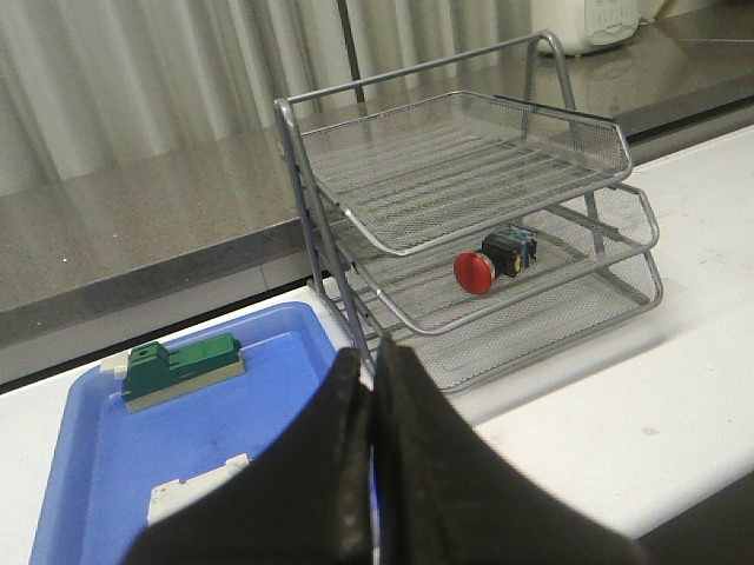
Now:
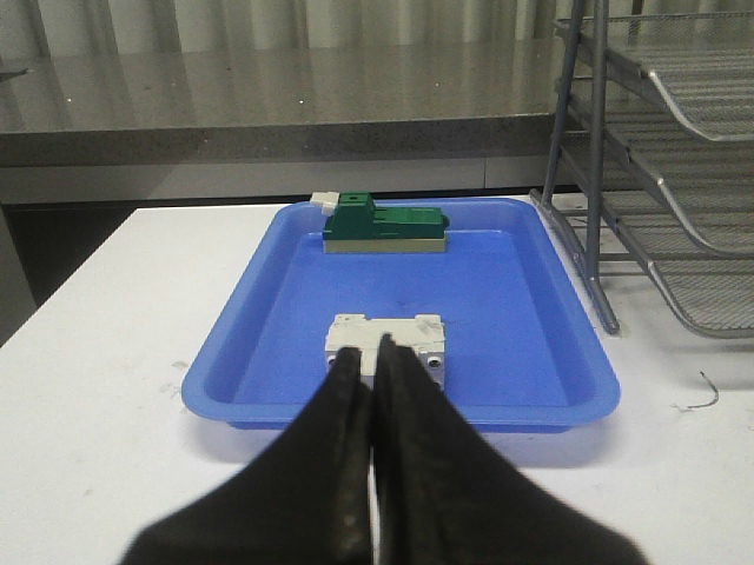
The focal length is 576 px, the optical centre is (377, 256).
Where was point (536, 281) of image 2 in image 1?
hidden
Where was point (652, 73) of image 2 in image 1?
[347, 211]
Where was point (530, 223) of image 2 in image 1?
[309, 322]
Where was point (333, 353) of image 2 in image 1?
hidden
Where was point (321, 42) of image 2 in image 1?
[72, 172]
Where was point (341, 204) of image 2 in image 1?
[132, 363]
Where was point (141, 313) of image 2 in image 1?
out of view
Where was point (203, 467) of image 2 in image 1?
out of view
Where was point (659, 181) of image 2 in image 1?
[377, 292]
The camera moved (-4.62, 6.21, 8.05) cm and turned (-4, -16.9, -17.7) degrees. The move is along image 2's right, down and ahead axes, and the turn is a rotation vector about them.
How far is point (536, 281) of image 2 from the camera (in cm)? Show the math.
In image 1: hidden, so can't triangulate
Depth ≈ 47.4 cm
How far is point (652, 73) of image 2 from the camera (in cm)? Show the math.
In image 1: (347, 211)
Lens distortion: small
Without the rotation = (347, 211) rotated by (4, 16.9, 17.7) degrees = (540, 188)
Shift in y = 188 - 73 = 115 px
Pixels from centre = 188 - 256 = -68 px
Depth = (focal length * move down - pixels from centre * move ahead) / shift = (576 * 6.21 - (-68) * 8.05) / 115 = (3576.96 - (-547.4)) / 115 = 4124.36 / 115 = 35.9 cm
